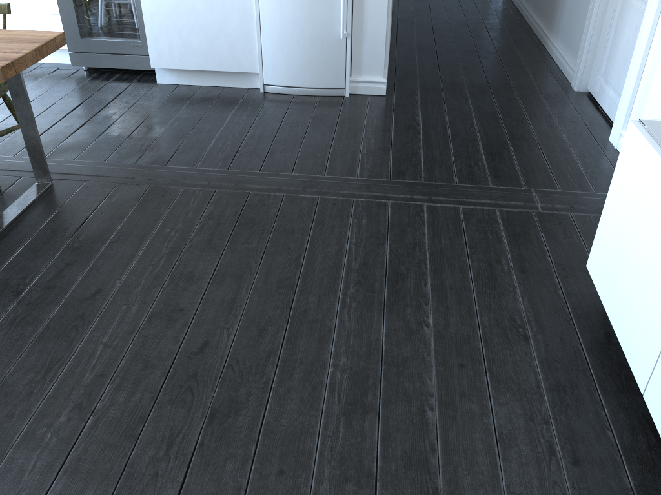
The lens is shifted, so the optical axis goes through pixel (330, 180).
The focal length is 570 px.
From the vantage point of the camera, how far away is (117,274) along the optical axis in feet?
7.53

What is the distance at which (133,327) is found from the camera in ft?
6.70

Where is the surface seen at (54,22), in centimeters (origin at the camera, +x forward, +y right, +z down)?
(429, -208, -119)

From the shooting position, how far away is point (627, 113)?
3181mm

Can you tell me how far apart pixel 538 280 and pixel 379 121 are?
1.62 m

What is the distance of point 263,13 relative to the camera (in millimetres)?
3733

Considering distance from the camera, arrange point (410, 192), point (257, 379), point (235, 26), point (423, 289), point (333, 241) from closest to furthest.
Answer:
point (257, 379) → point (423, 289) → point (333, 241) → point (410, 192) → point (235, 26)

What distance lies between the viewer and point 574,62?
4226mm

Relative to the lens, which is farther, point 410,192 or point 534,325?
point 410,192

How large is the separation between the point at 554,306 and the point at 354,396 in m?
0.88

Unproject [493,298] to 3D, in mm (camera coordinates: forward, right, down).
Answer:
(2186, 627, 458)

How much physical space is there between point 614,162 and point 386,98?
1495mm

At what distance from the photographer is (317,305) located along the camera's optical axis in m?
2.14

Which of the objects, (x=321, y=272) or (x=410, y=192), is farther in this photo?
(x=410, y=192)

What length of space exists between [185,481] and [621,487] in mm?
1183

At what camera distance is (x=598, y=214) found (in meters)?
2.70

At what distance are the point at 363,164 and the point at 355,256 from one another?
2.67 ft

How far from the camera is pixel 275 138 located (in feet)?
11.1

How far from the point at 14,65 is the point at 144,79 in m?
1.85

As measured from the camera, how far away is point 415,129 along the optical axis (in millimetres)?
3499

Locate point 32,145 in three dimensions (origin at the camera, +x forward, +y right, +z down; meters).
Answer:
(2.78, -1.46, -0.17)

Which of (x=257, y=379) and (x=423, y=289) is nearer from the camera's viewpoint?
(x=257, y=379)

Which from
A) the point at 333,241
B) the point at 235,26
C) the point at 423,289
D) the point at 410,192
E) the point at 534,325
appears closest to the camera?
the point at 534,325
